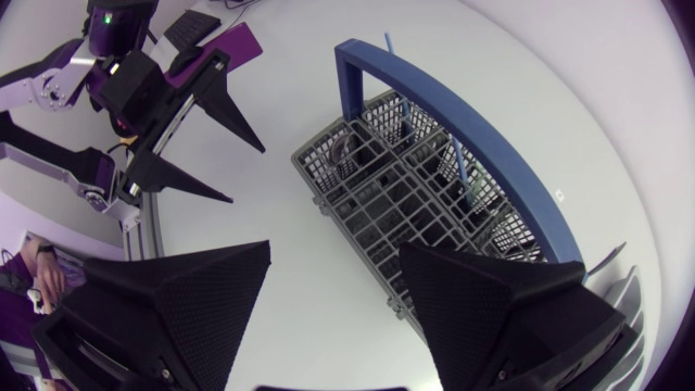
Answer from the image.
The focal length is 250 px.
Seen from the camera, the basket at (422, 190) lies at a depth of 0.189m.
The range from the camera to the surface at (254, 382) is 0.239m.
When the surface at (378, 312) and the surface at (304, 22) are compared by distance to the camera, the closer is the surface at (378, 312).
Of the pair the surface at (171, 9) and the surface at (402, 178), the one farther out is the surface at (171, 9).
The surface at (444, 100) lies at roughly 0.102m from the camera.
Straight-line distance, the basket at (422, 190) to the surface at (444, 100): 0.099m.
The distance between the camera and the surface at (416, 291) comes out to 0.088m.
